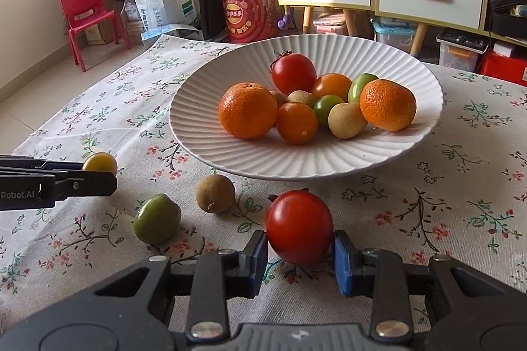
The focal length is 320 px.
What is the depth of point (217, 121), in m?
0.232
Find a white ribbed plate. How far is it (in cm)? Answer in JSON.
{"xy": [267, 157], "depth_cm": 19.7}
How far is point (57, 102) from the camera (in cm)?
117.1
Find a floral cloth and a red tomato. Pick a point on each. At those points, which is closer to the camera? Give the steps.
Floral cloth: at (522, 184), depth: about 18.5 cm
Red tomato: at (300, 228), depth: about 13.1 cm
Depths: 13.1 < 18.5
Answer: red tomato
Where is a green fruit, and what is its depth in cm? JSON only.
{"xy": [157, 220], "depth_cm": 17.3}
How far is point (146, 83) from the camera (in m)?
0.361
